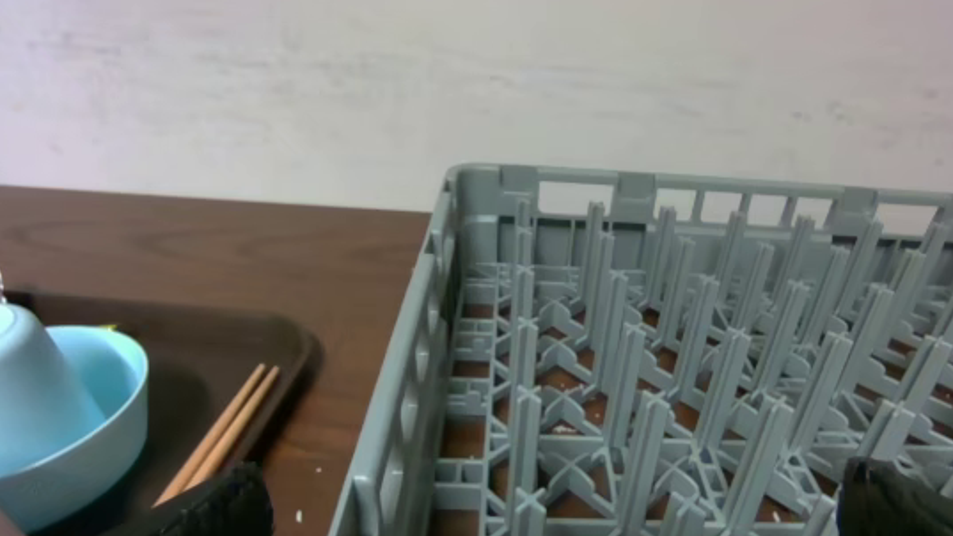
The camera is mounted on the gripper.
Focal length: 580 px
- The bowl at (55, 487) closer than 50 cm to the fingertips? Answer yes or no.
= yes
- How far in the gripper's pointing direction does the tray at (204, 345) lie beyond the fingertips? Use centimetres. Number only.
= 26.5
- How far to the side of the end effector does the tray at (204, 345) lie? Use centimetres. Number only. Count right as positive.
= -22.9
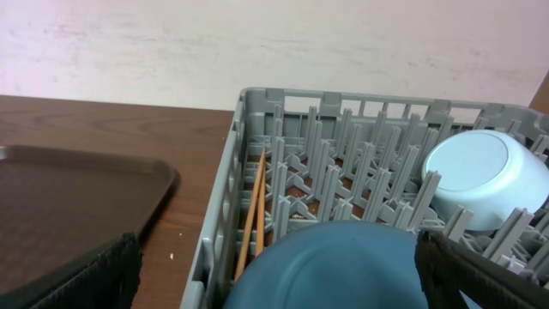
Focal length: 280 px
- The white cup closer than 60 cm to the fingertips? Answer yes or no.
= yes
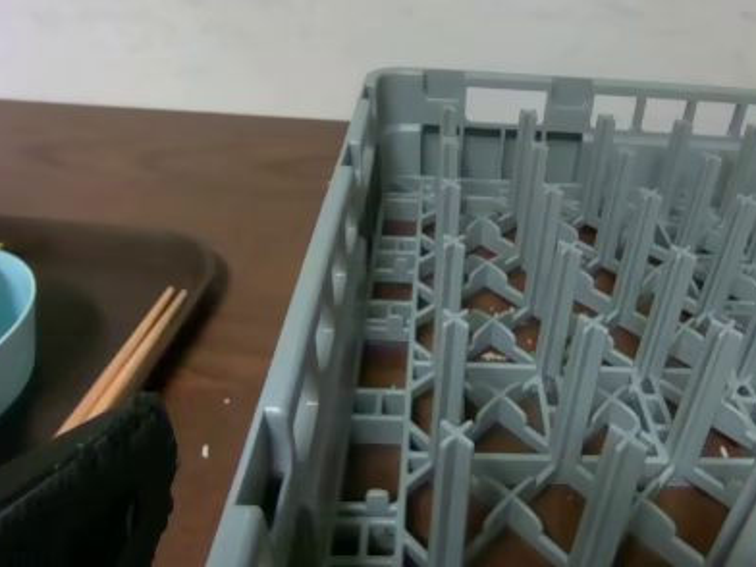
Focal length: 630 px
- The tray at (103, 267) closer than 50 cm to the fingertips? Answer yes or no.
= yes
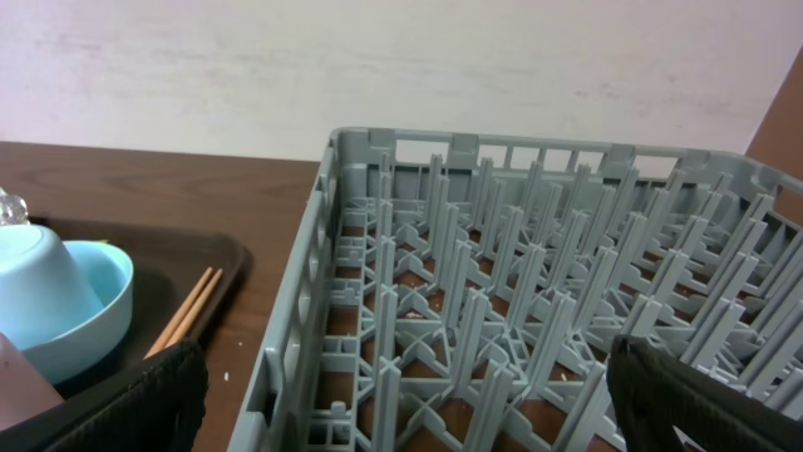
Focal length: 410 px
- The tray at (171, 252) closer than 80 cm to the fingertips? Answer yes or no.
= yes
